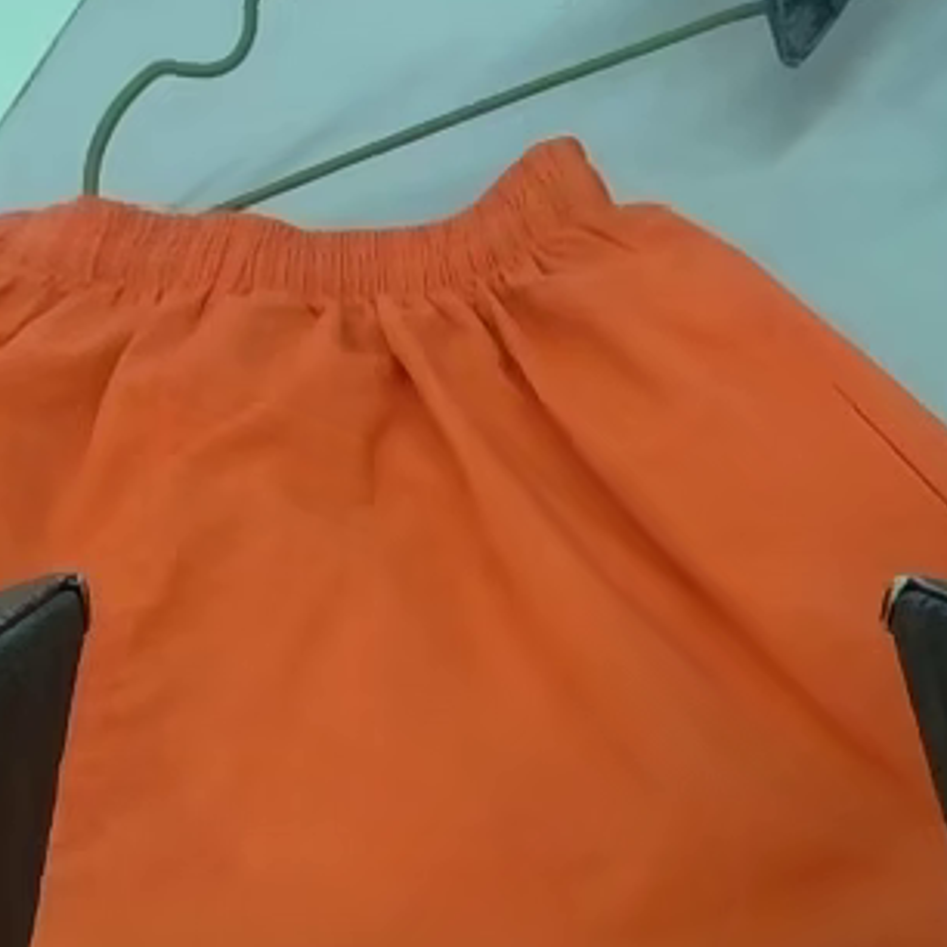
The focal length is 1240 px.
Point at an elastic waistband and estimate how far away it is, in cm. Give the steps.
Position in the image: (549, 196)
Edge pixels: (48, 270), (610, 200)
Size in the image = sqrt((610 - 48)^2 + (270 - 200)^2) = 566 px
Actual size ≈ 17.2 cm
Depth = focal length * actual size / size in the image = 1240 * 17.2 / 566 = 37.7 cm
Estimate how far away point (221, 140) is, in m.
0.457
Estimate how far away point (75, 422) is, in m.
0.343
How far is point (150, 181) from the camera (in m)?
0.451
